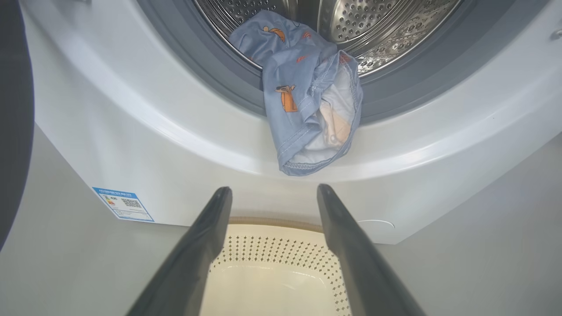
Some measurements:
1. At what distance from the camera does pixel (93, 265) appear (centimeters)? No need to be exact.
35 centimetres, roughly.
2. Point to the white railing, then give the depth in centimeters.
I can't answer that: there isn't a white railing in the photo.
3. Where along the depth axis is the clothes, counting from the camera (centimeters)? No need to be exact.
Somewhere near 19 centimetres.
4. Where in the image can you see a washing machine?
(131, 131)
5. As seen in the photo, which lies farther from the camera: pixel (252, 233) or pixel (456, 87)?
pixel (252, 233)
